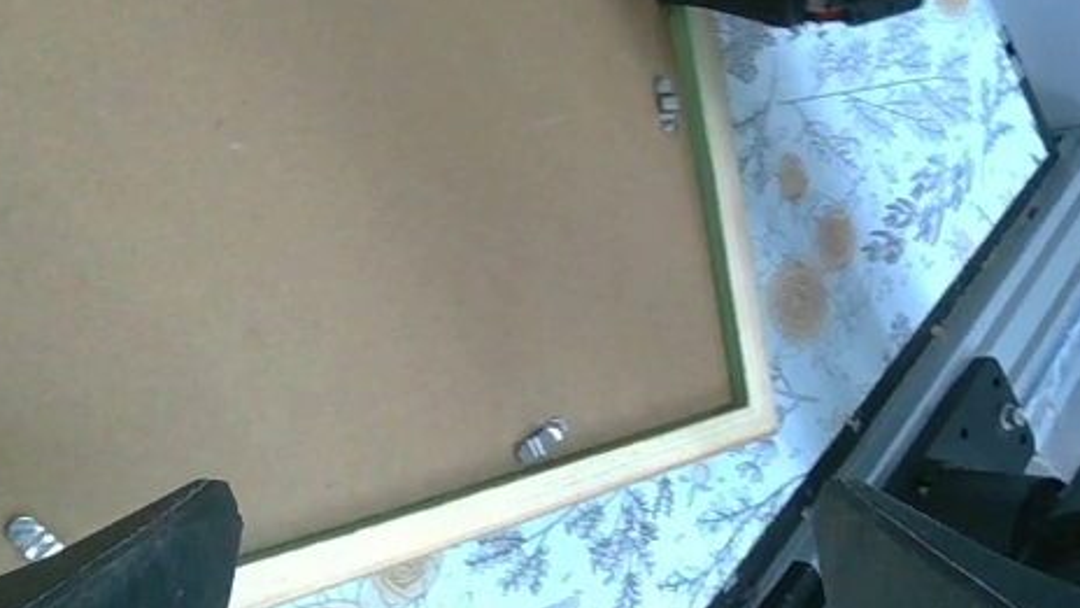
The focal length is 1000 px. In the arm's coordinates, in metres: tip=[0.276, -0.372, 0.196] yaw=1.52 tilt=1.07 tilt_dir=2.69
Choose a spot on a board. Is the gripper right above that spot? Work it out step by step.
Board: pixel (124, 168)
Spot straight below the gripper: (182, 458)
Gap right in the picture ~ -0.020 m
Gap up in the picture ~ 0.082 m
Picture right, in the arm's axes = (cos(yaw), sin(yaw)) = (cos(1.52), sin(1.52)) = (0.051, 0.999)
Picture up, in the arm's axes = (-sin(yaw), cos(yaw)) = (-0.999, 0.051)
Move = gap right * picture right + gap up * picture up = -0.020 * (0.051, 0.999) + 0.082 * (-0.999, 0.051) = (-0.083, -0.016) m
Goal = tip + move = (0.276, -0.372) + (-0.083, -0.016) = (0.193, -0.388) m
Length of the move = sqrt((-0.083)**2 + (-0.016)**2) = 0.085 m
Lined up (within 0.02 m)? 0.085 >= 0.02, so no
